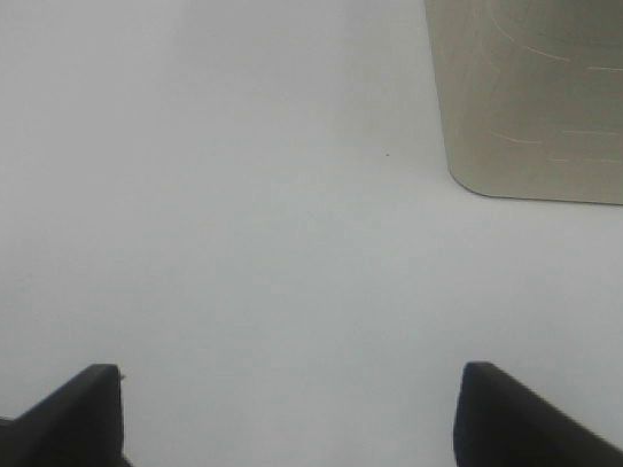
Tell me how to nudge the arm so it's aiming right at the beige bin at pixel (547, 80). I need it in m.
0.145 right / 0.049 up
Tell me whether the jaws would still fall short of the beige bin once pushed 0.4 m along their axis.
No
